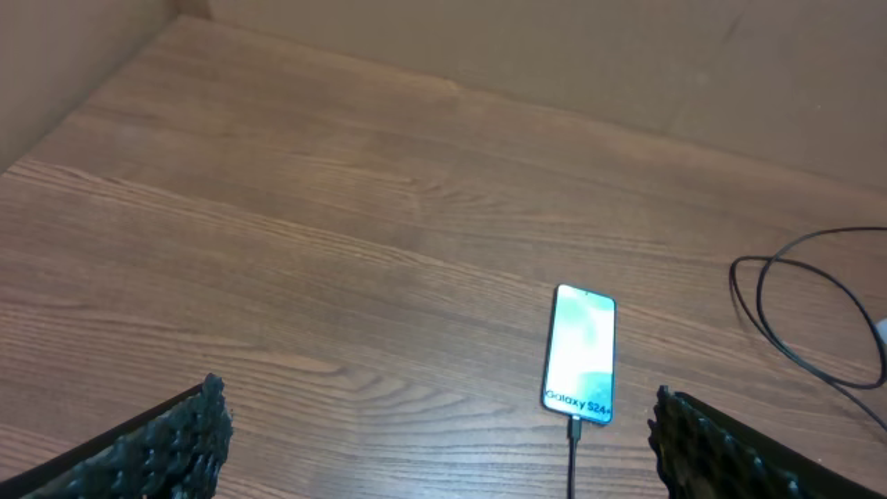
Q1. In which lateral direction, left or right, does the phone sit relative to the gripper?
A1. right

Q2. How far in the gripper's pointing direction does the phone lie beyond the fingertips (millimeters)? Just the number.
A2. 313

